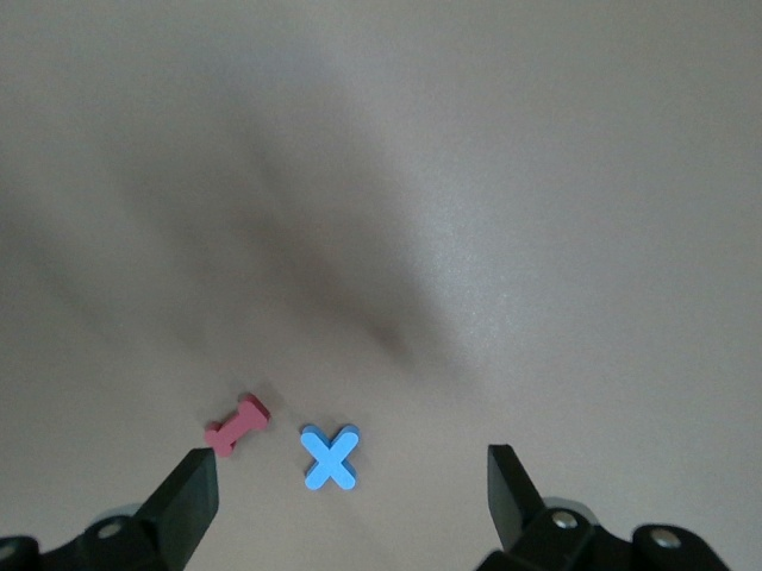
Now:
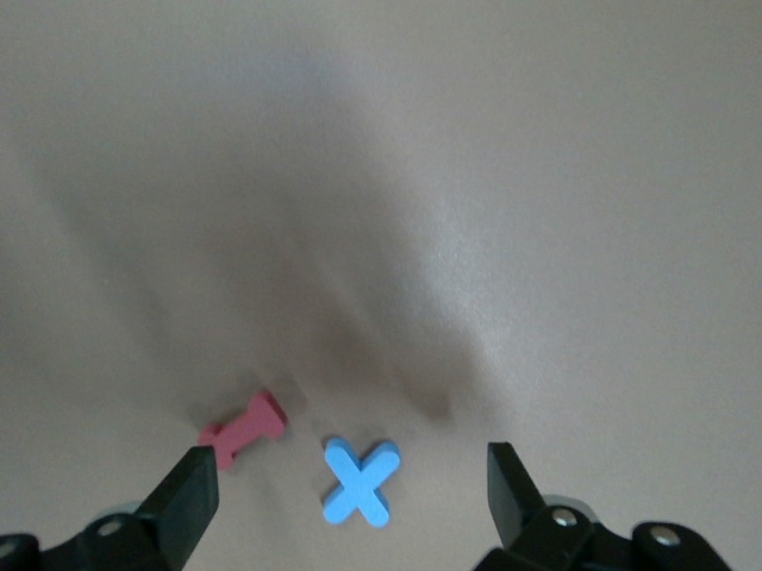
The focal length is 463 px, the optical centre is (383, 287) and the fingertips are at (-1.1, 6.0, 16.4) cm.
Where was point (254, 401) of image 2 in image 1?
[242, 404]
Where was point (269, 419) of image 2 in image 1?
[256, 416]
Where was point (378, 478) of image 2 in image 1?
[343, 453]
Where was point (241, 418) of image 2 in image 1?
[234, 417]
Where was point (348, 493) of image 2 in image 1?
[322, 466]
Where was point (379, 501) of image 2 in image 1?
[346, 470]
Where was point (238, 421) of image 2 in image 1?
[232, 420]
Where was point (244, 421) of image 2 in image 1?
[237, 420]
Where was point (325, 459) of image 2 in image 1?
[301, 442]
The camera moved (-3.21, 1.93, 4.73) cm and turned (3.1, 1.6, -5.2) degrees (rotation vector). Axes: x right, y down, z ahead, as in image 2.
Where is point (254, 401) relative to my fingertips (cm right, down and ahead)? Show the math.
Same point in image 1: (242, 404)
Lens distortion: small
With the camera's turn undone = (242, 404) rotated by (-3.1, -1.6, 5.2) degrees = (214, 418)
Shift in x = 214 − 254 = -40 px
Pixels from centre = 214 − 383 = -169 px
Depth = (focal length × move right − pixels from centre × move ahead) / shift = (463 × (-3.21) − (-169) × 4.73) / (-40) = (-1486.23 − (-799.37)) / (-40) = -686.86 / (-40) = 17.2 cm
Right of the camera = (x − centre x) × depth / focal length = (254 − 383) × 17.2 / 463 = -4.8 cm
Down from the camera = (y − centre y) × depth / focal length = (401 − 287) × 17.2 / 463 = 4.2 cm
Offset = (right, down, depth) − fingertips = (-4.8, 4.2, 17.2) − (-1.1, 6.0, 16.4) = (-3.7, -1.8, 0.8) cm
Would the fingertips close on that exact spot? maybe
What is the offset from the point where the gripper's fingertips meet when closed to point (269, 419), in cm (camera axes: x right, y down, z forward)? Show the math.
Same point in image 1: (256, 416)
Lens distortion: small
With the camera's turn undone = (256, 416) rotated by (-3.1, -1.6, 5.2) degrees = (227, 432)
Shift in x = 227 − 269 = -42 px
Pixels from centre = 227 − 383 = -156 px
Depth = (focal length × move right − pixels from centre × move ahead) / shift = (463 × (-3.21) − (-156) × 4.73) / (-42) = (-1486.23 − (-737.88)) / (-42) = -748.35 / (-42) = 17.8 cm
Right of the camera = (x − centre x) × depth / focal length = (269 − 383) × 17.8 / 463 = -4.4 cm
Down from the camera = (y − centre y) × depth / focal length = (419 − 287) × 17.8 / 463 = 5.1 cm
Offset = (right, down, depth) − fingertips = (-4.4, 5.1, 17.8) − (-1.1, 6.0, 16.4) = (-3.3, -0.9, 1.4) cm
Would the fingertips close on that exact spot? no
